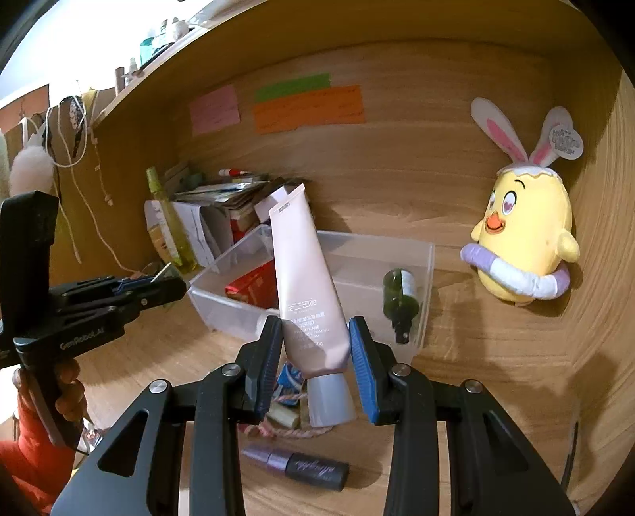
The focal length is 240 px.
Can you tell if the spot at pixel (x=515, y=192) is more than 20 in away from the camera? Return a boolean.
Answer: false
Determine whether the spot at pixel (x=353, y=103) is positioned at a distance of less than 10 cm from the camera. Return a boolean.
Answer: false
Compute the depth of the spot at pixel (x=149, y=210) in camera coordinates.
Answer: 44.0 cm
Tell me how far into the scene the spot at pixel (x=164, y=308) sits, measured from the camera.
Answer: 36.2 cm
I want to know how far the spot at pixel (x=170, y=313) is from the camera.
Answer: 34.7 cm
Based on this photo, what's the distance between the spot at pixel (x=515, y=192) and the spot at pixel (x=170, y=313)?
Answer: 51.3 cm
